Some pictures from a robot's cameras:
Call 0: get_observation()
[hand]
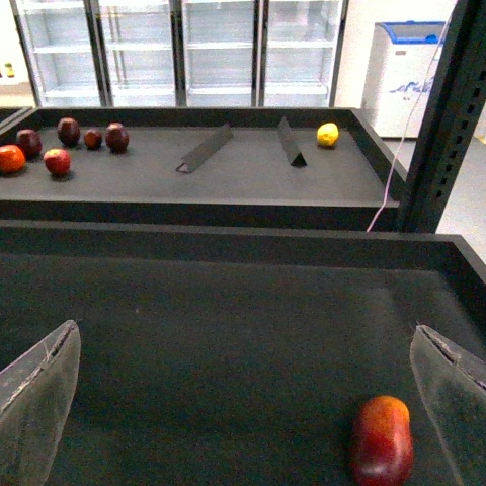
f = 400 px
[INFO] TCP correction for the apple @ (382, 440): Right: 7.2 inches and down: 13.6 inches
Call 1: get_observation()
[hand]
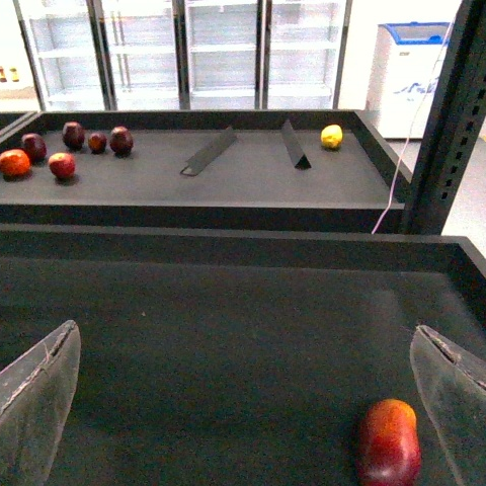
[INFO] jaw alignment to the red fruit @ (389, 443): Right: 7.5 inches and down: 13.5 inches
